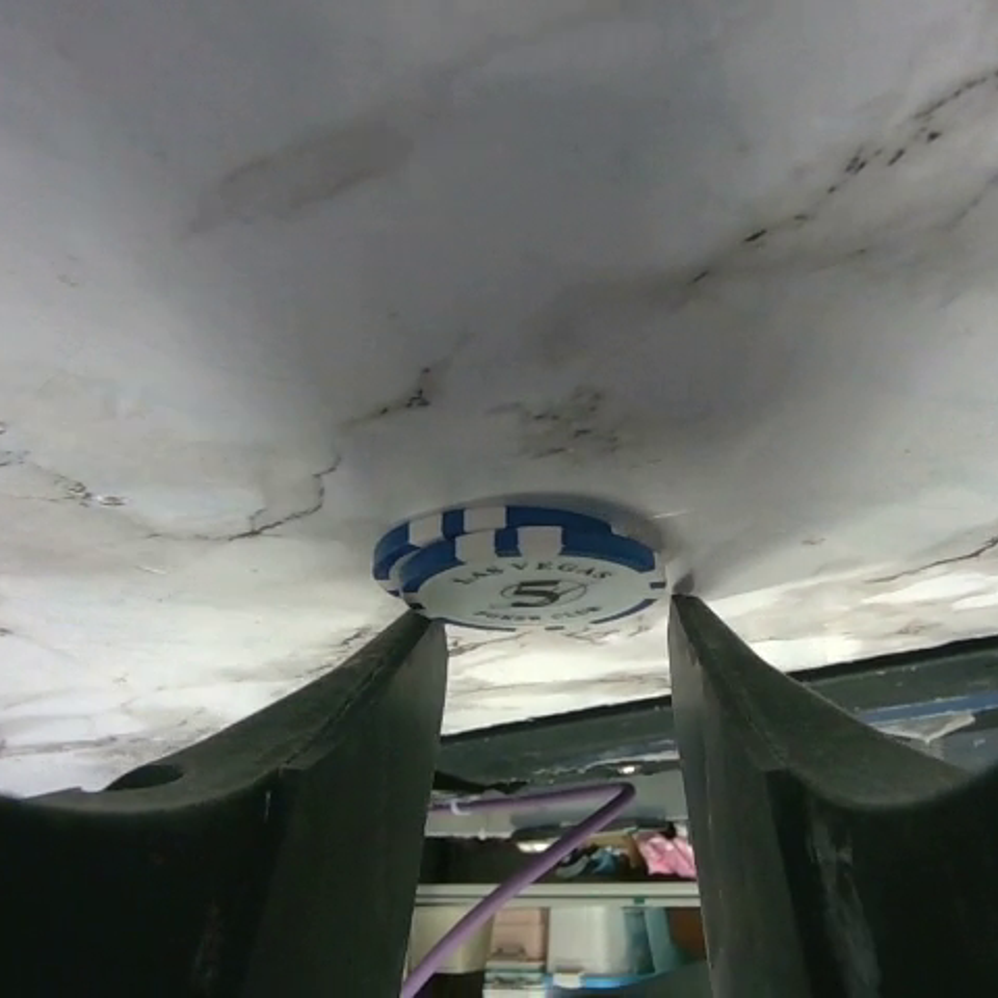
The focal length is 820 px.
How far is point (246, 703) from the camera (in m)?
0.220
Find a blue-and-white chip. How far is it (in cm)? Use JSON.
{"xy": [520, 572], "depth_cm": 11.5}
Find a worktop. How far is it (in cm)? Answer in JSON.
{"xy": [753, 250], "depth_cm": 6.6}
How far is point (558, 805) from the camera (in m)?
0.467
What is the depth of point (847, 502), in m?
0.114
